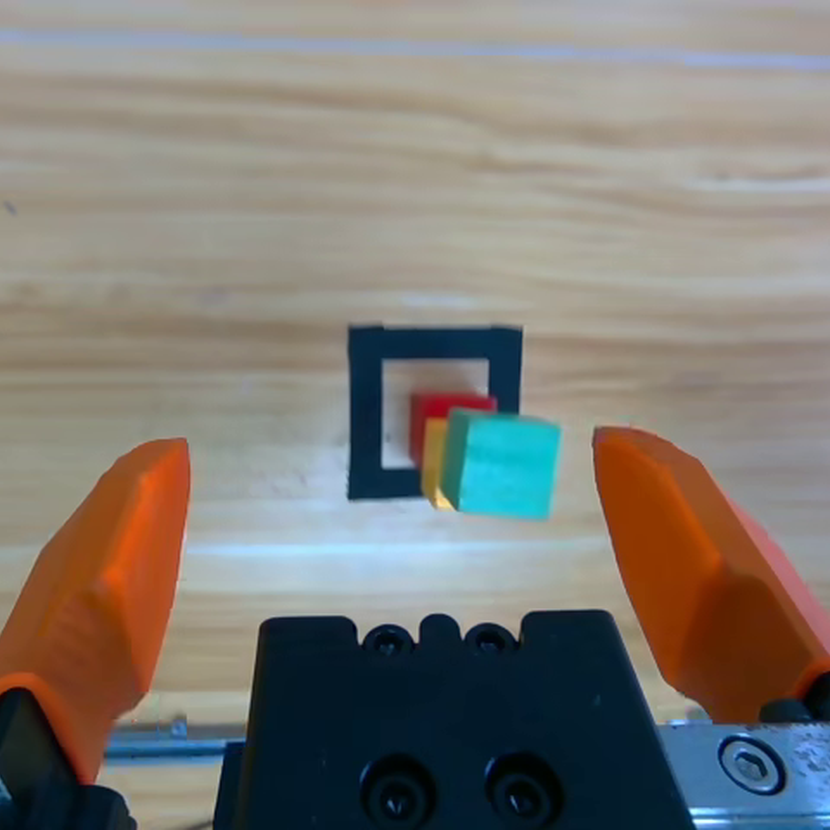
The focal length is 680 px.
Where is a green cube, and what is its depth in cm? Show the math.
Location: (500, 457)
Endpoints: (445, 457), (553, 471)
Size in the image = √((553 - 445)² + (471 - 457)²) = 109 px
Physical size ≈ 5.2 cm
Distance = focal length · physical size / size in the image = 680 · 5.2 / 109 = 32.4 cm
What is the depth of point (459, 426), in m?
0.336
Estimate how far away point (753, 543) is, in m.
0.098
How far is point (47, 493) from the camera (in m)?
0.393
